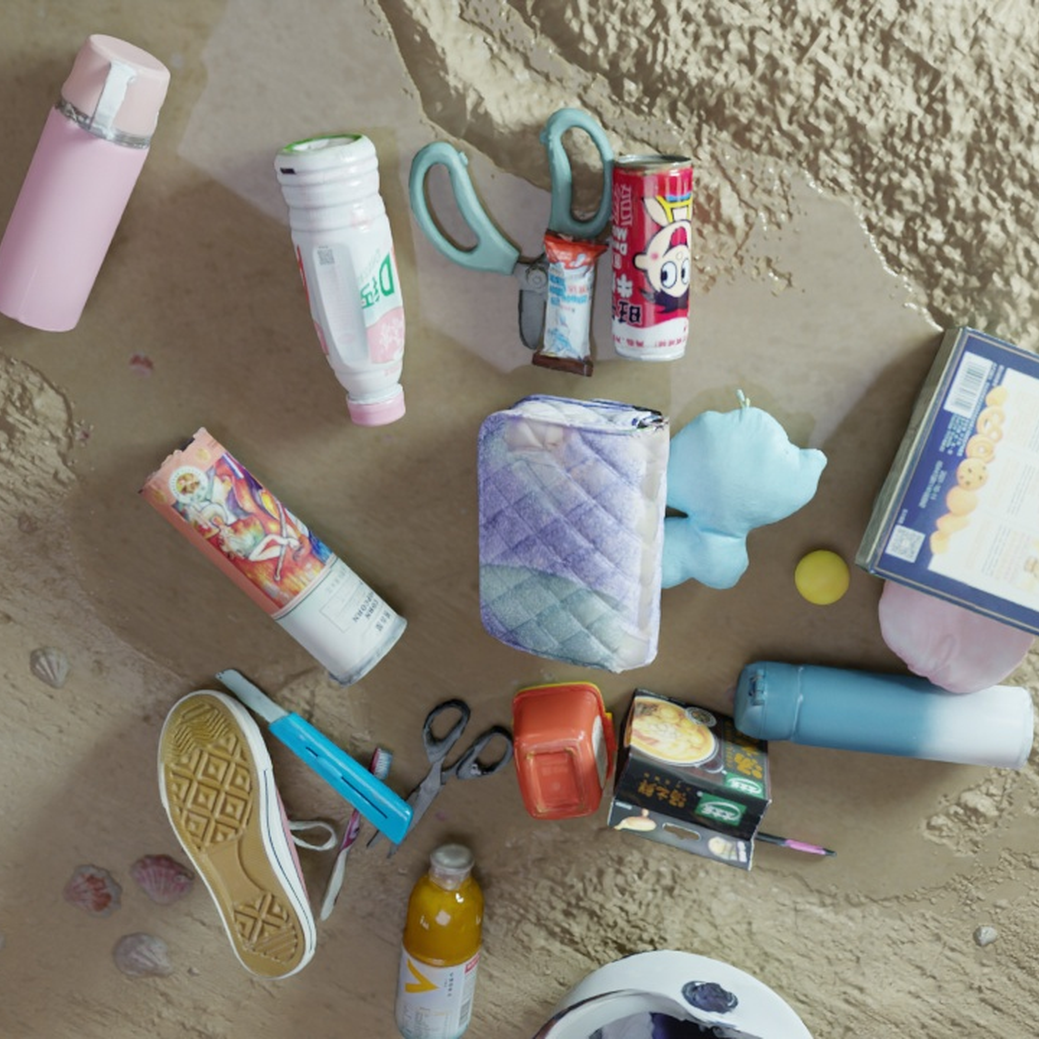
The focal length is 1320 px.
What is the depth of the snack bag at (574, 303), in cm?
91.6
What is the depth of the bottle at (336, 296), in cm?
91.8
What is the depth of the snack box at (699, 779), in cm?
101.4
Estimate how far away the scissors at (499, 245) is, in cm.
91.7
